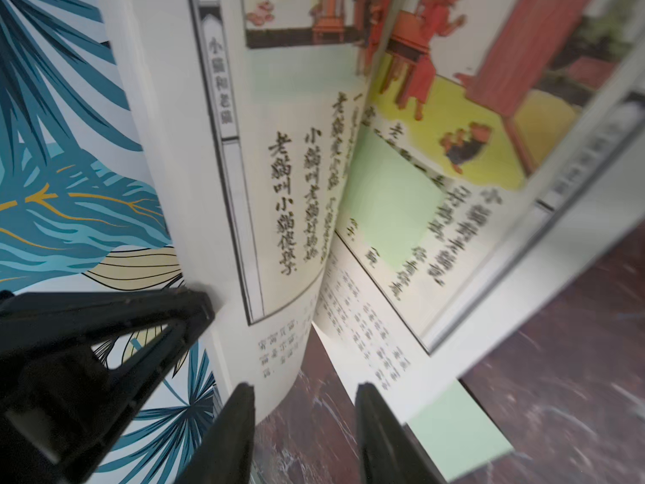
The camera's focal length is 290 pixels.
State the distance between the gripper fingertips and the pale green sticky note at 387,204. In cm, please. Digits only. 11.5
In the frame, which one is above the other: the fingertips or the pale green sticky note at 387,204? the pale green sticky note at 387,204
